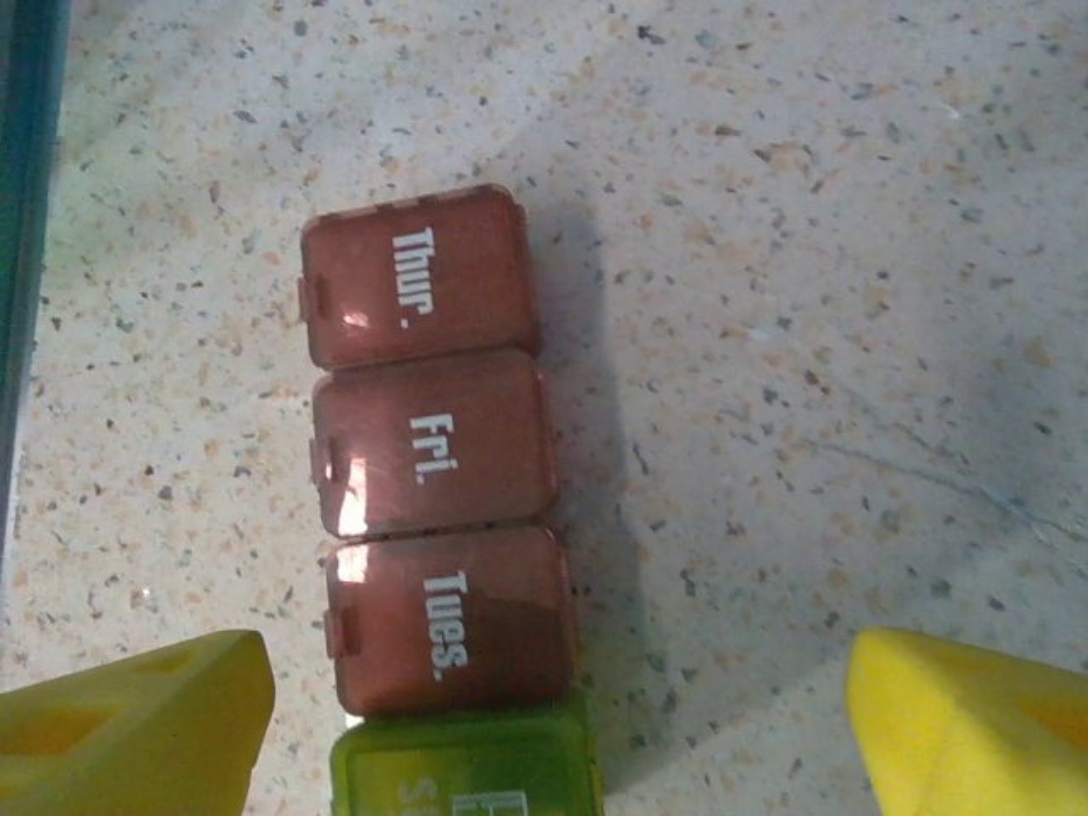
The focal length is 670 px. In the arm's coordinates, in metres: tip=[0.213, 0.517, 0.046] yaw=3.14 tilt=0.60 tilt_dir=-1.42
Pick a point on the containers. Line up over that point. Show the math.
Containers: at (434, 451)
Where the gripper would land: (564, 643)
Offset right in the image ≈ -0.021 m
Offset up in the image ≈ 0.031 m
Image right, in the arm's axes = (cos(yaw), sin(yaw)) = (cos(3.14), sin(3.14)) = (-1.000, 0.002)
Image up, in the arm's axes = (-sin(yaw), cos(yaw)) = (-0.002, -1.000)
Move = offset right × image right + offset up × image up = -0.021 × (-1.000, 0.002) + 0.031 × (-0.002, -1.000) = (0.021, -0.031) m
Target = tip + move = (0.213, 0.517) + (0.021, -0.031) = (0.234, 0.486) m
Length of the move = √(0.021² + (-0.031)²) = 0.037 m
Already lined up (within 0.02 m)? 0.037 ≥ 0.02, so no
